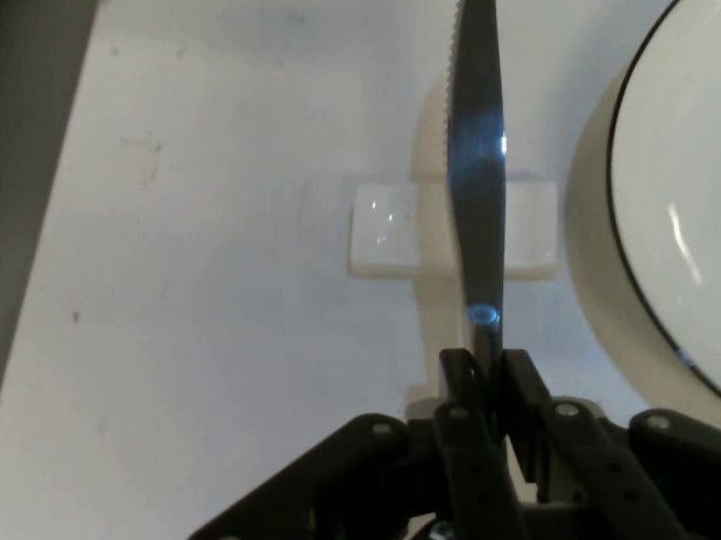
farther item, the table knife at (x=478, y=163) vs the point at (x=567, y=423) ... table knife at (x=478, y=163)
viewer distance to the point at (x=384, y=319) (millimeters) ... 267
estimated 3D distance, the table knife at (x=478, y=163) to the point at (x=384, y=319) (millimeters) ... 111
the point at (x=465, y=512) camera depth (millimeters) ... 97
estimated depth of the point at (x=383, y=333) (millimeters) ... 266
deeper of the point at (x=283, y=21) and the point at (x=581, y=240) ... point at (x=283, y=21)
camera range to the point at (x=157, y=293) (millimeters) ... 288
